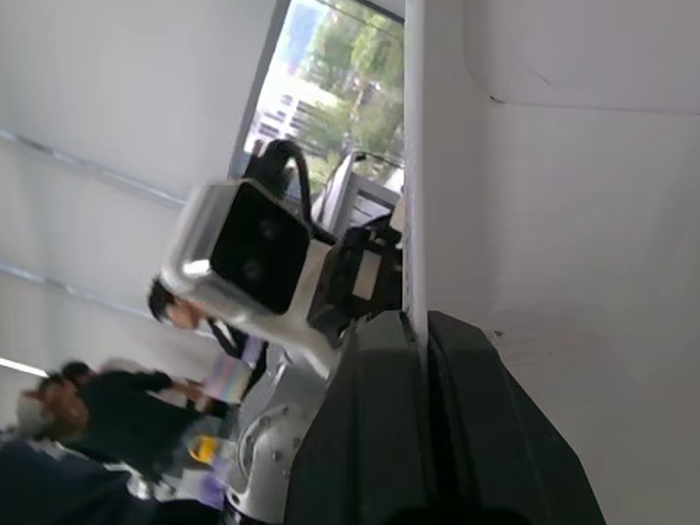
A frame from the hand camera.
Measured in 3D, the distance from the point at (595, 331) to the point at (183, 250) is 141 millimetres.
Measured in 3D, the distance from the point at (288, 241) to the point at (508, 251) is 122 millimetres.
Measured in 3D, the distance from the point at (597, 150) to the point at (559, 232) is 22 millimetres.
